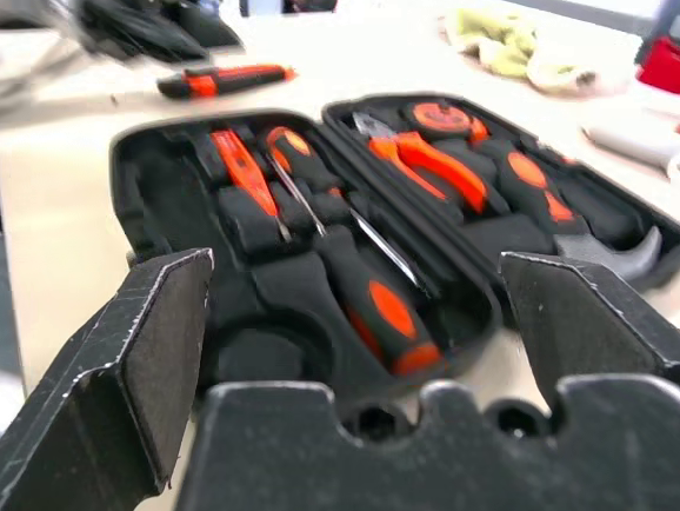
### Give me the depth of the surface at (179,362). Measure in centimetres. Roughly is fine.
Maybe 8 cm.

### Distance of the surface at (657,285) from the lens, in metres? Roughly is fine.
Looks like 0.26 m.

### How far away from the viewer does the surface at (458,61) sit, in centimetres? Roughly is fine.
It's 60 cm away.

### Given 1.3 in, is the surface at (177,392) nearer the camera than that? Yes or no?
no

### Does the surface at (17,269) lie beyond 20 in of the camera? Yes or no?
no

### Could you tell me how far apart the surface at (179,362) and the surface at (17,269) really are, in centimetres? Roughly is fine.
Somewhere around 21 cm.

